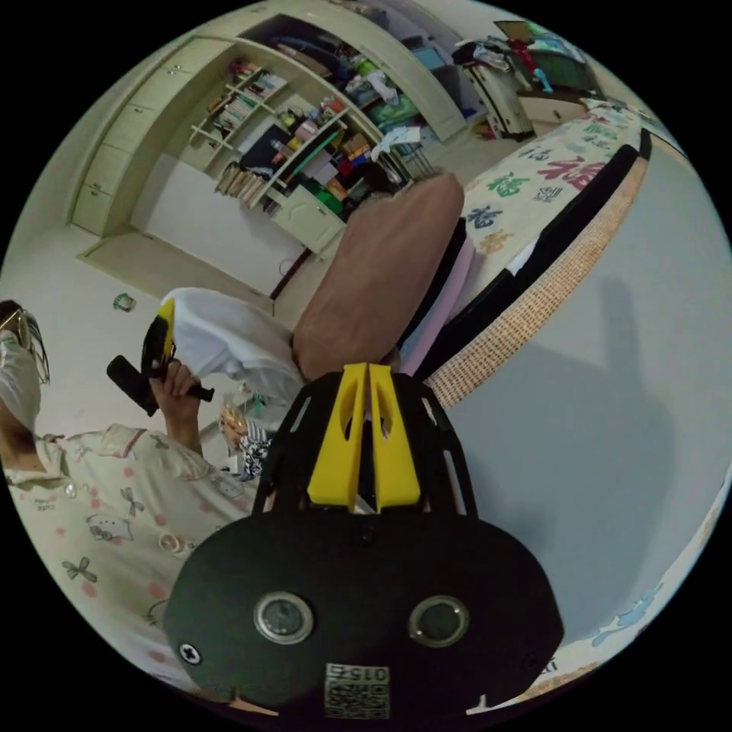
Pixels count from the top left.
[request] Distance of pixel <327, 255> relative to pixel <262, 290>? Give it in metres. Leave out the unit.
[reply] 1.24
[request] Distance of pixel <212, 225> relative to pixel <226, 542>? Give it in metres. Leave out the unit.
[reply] 3.03
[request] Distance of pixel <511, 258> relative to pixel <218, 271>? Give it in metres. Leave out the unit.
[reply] 3.13
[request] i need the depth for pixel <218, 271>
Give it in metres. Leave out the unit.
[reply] 2.23
